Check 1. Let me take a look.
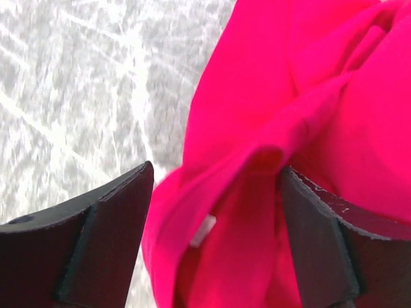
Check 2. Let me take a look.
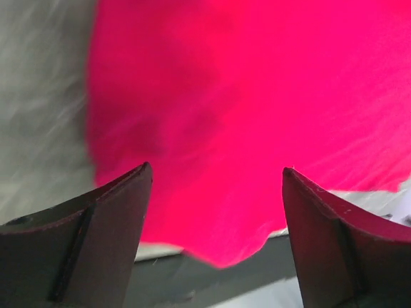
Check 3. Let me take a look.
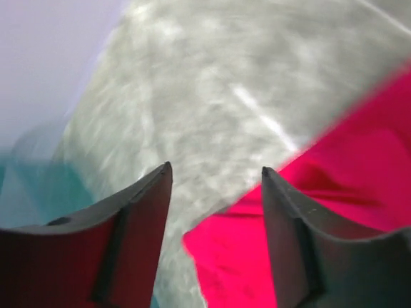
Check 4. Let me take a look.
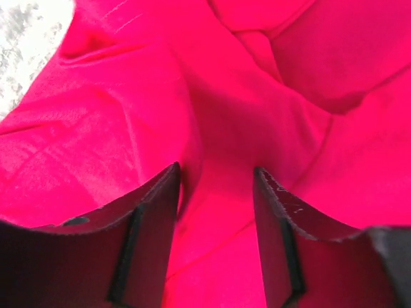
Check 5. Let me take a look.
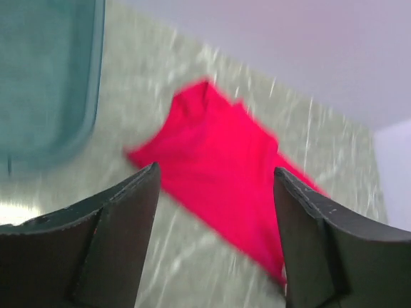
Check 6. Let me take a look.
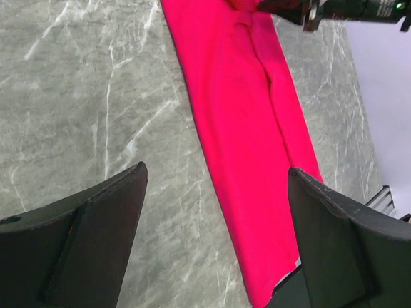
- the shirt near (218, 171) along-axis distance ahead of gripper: 13.3 centimetres.
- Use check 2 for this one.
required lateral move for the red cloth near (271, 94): Right.
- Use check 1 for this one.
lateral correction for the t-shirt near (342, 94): Right.
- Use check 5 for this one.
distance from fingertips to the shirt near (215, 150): 37.6 centimetres.
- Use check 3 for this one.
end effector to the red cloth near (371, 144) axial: 3.7 centimetres.
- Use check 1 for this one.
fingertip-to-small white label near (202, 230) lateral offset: 0.9 centimetres left.
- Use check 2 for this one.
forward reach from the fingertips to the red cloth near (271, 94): 7.5 centimetres.
